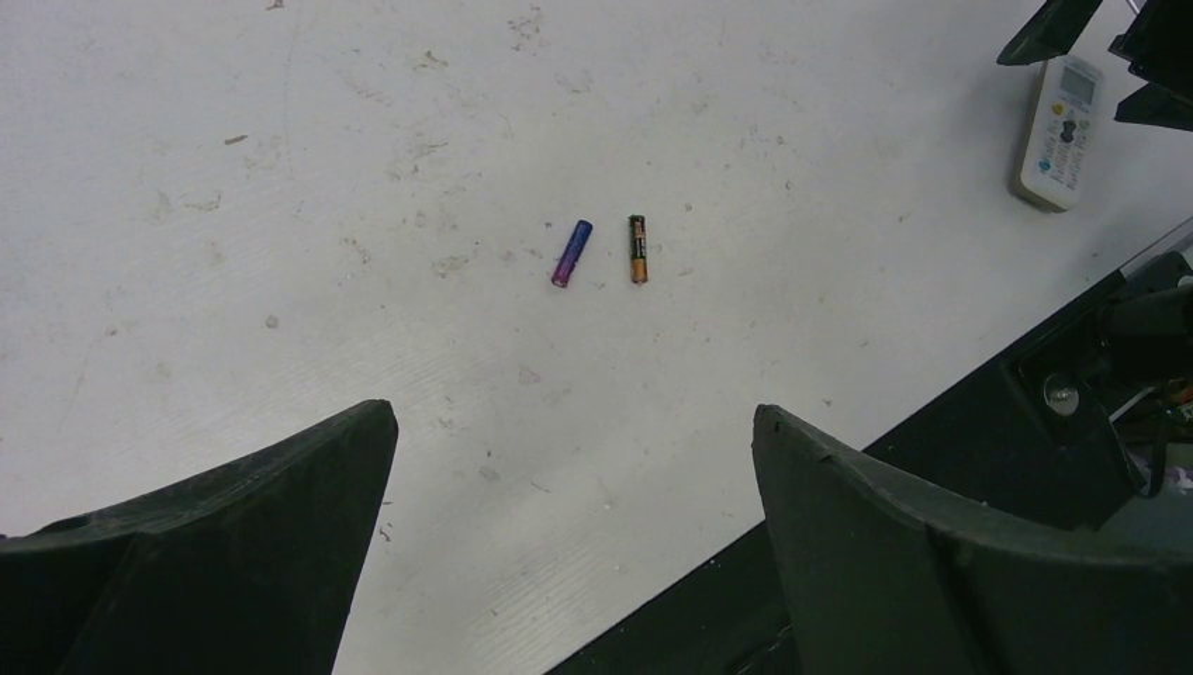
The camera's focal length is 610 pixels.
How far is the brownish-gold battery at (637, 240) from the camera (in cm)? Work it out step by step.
Actual size ≈ 4.3 cm
Edge pixels: (637, 215), (639, 283)
Size in pixels = sqrt((639 - 637)^2 + (283 - 215)^2) = 68 px
Distance = focal length * actual size / size in pixels = 610 * 4.3 / 68 = 38.6 cm
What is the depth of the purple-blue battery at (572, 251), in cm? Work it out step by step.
Actual size ≈ 4.5 cm
Edge pixels: (557, 286), (586, 221)
Size in pixels = sqrt((586 - 557)^2 + (286 - 221)^2) = 71 px
Distance = focal length * actual size / size in pixels = 610 * 4.5 / 71 = 38.7 cm
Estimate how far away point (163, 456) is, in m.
0.308
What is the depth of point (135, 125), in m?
0.335
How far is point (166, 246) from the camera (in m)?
0.327
